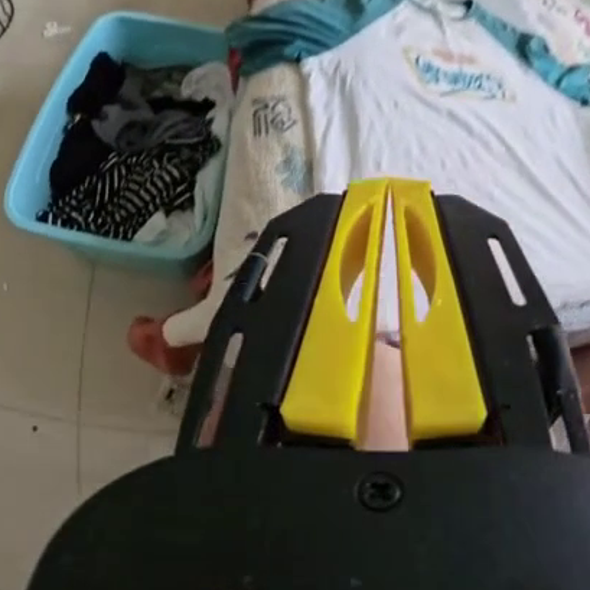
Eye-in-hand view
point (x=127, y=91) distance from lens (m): 0.79
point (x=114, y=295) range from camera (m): 0.89
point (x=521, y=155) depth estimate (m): 0.55
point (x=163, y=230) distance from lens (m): 0.77
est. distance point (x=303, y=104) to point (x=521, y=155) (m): 0.36
